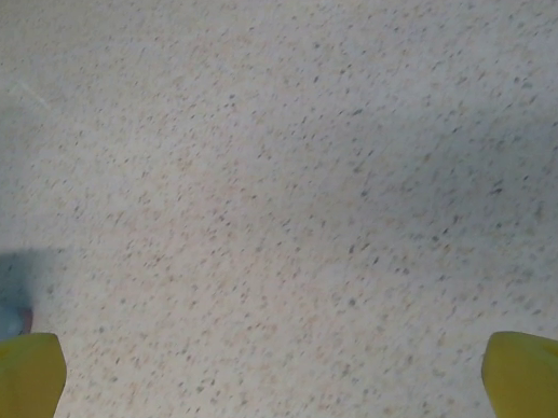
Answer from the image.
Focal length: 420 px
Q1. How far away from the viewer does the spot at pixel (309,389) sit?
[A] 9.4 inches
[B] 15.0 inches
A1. A

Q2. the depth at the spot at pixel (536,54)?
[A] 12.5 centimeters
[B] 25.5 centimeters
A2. B

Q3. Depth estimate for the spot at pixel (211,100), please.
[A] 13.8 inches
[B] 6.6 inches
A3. A

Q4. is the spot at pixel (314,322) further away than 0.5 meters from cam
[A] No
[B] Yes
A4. A

